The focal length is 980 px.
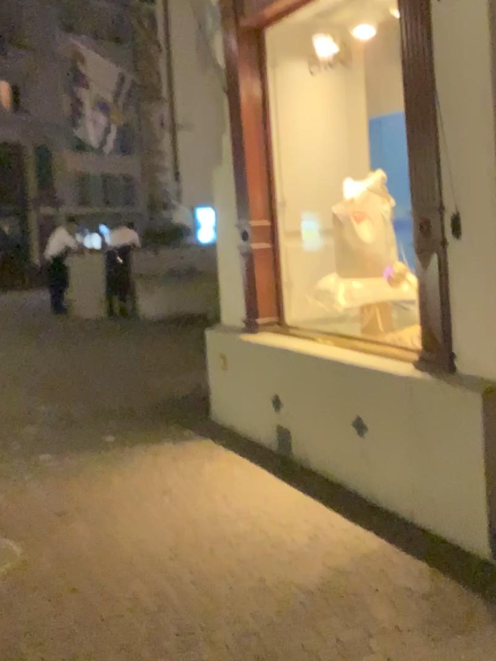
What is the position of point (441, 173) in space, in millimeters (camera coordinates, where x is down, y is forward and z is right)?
(-702, 4330, 868)

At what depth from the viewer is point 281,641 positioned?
11.6 ft

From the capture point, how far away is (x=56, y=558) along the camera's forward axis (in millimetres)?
4651

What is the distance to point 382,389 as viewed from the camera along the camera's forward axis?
15.9 ft

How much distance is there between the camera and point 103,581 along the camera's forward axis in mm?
4299

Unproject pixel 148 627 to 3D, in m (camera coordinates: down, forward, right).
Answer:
(1.11, 3.78, -0.37)

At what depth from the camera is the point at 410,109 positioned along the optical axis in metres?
4.42

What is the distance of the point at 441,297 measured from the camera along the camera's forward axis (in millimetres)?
4443

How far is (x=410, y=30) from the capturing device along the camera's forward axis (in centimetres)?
431

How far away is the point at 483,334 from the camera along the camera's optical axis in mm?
4021

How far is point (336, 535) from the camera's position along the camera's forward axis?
459 cm
